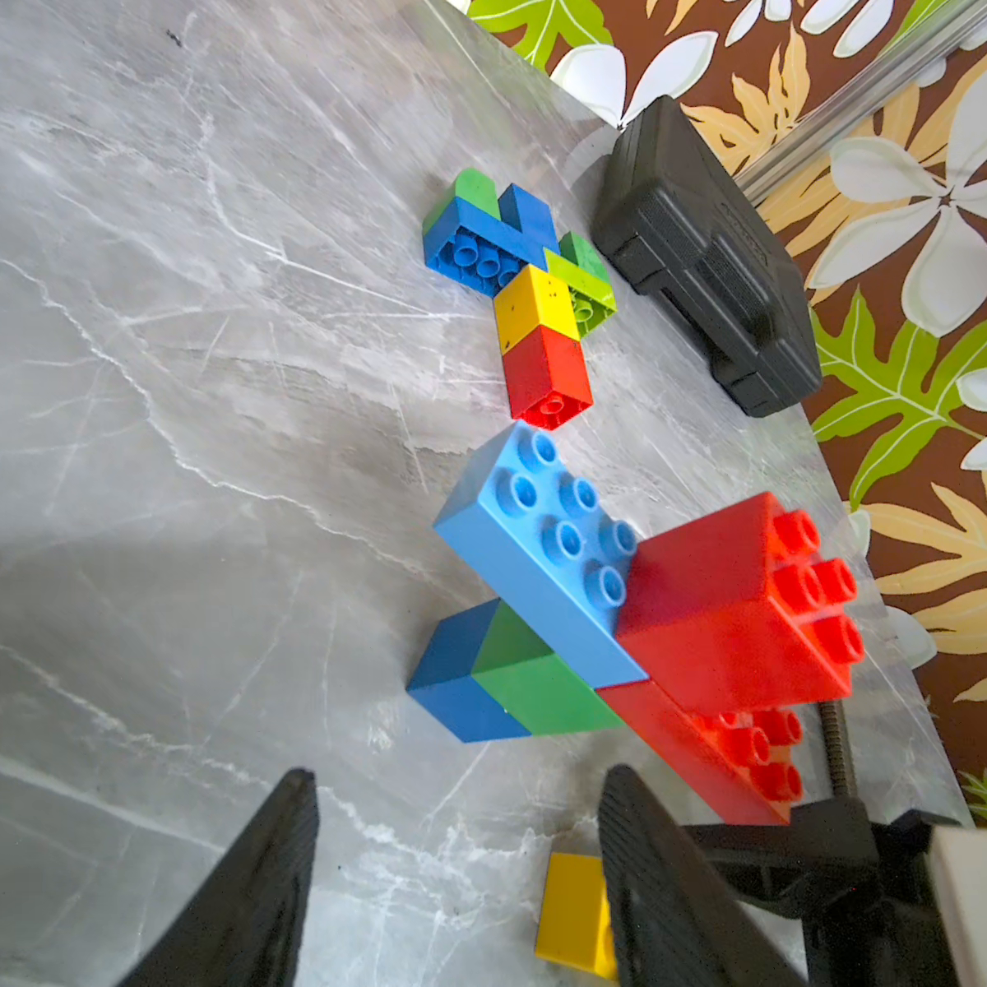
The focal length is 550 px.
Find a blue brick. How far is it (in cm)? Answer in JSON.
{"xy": [525, 522], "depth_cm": 13.1}
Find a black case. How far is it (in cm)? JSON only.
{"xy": [684, 238], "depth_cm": 41.2}
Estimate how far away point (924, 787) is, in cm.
46.3
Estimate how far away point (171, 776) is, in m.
0.152
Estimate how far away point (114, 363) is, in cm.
18.2
